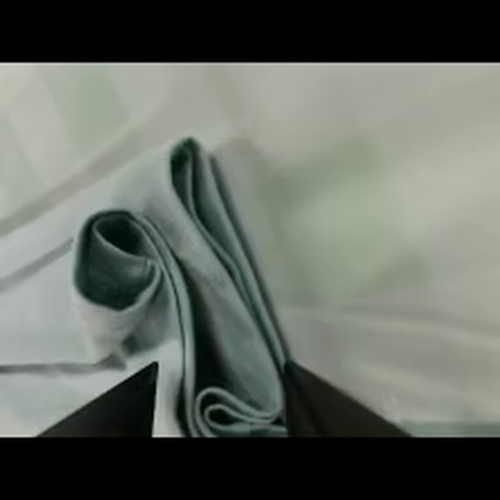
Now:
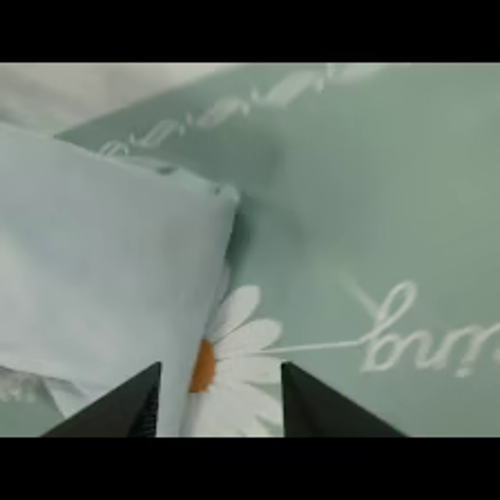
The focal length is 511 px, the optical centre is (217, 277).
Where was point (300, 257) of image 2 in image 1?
out of view
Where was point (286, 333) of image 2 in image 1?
out of view
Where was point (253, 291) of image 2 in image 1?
out of view
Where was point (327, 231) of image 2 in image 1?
out of view
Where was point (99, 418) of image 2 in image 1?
on the gripper
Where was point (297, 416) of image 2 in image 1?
on the gripper
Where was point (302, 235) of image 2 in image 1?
out of view
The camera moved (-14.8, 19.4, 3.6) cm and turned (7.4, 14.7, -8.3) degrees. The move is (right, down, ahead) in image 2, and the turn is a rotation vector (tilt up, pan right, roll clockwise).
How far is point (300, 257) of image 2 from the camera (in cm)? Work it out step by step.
In image 1: out of view, so can't triangulate
Estimated depth ≈ 24.9 cm
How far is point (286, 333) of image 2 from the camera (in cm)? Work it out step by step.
In image 1: out of view, so can't triangulate
Estimated depth ≈ 25.4 cm
